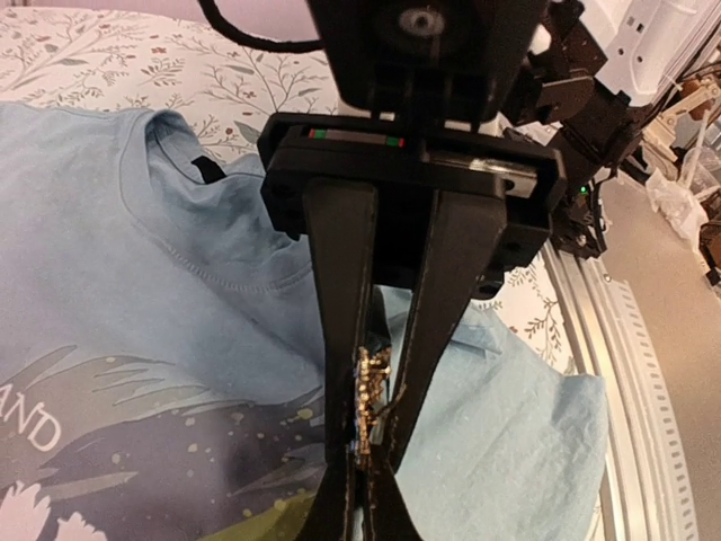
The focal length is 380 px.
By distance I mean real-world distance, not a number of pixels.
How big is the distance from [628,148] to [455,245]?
0.315 metres

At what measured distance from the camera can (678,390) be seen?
27.4cm

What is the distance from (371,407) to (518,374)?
16.3 cm

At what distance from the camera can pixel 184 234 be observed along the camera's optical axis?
7.58 inches

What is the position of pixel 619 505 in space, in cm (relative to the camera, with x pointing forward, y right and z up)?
(18.3, 17.7, -16.2)

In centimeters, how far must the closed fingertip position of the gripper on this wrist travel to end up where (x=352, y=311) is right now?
4.0

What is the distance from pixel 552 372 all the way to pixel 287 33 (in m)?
0.452

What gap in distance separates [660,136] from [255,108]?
127.1cm

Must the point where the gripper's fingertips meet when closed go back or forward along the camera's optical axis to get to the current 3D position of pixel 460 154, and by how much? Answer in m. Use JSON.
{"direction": "forward", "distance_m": 0.020}

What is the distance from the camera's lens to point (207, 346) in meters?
0.164

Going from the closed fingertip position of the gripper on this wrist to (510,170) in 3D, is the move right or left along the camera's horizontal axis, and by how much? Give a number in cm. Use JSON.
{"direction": "right", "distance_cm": 4.8}

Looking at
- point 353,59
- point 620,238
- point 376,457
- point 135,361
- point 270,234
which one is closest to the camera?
point 353,59

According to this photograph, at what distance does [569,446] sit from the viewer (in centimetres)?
18.9

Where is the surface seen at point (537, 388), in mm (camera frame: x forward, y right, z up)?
(218, 115, -78)

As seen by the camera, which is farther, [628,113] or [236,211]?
[628,113]

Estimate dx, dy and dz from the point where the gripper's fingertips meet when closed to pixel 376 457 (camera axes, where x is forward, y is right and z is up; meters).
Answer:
(-0.010, 0.004, 0.007)

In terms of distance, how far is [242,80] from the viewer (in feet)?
1.038

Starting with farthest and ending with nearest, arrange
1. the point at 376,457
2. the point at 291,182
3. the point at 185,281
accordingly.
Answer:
the point at 185,281
the point at 291,182
the point at 376,457

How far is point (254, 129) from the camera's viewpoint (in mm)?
277

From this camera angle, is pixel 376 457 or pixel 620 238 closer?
pixel 376 457

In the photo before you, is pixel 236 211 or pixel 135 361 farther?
pixel 236 211

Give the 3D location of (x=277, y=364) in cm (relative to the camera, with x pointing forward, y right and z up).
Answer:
(16.3, -3.5, -4.4)

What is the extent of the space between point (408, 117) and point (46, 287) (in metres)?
0.184

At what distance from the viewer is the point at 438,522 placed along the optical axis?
149mm

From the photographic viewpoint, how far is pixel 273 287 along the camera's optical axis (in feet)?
0.606

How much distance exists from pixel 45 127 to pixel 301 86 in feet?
0.764

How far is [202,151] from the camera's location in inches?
9.16
